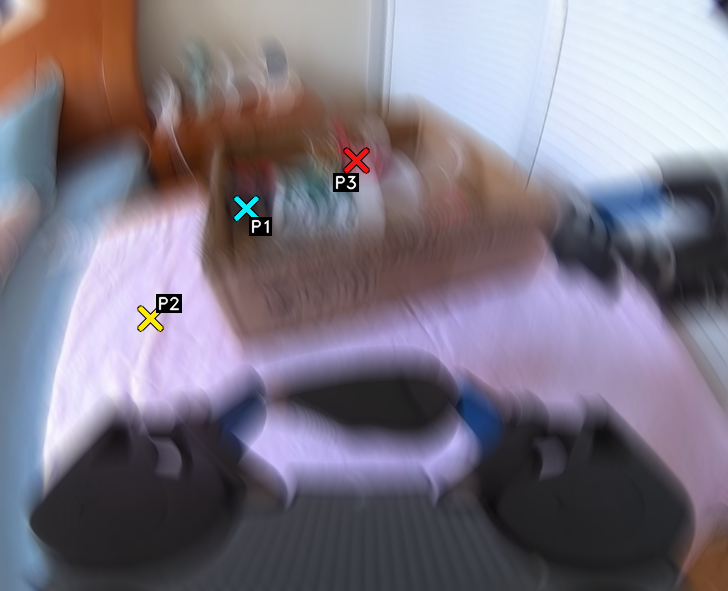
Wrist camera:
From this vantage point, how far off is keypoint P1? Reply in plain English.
It's roughly 11.3 inches from the lens.
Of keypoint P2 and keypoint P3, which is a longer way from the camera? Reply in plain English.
The farther one is keypoint P3.
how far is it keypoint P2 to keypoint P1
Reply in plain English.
~5.0 inches
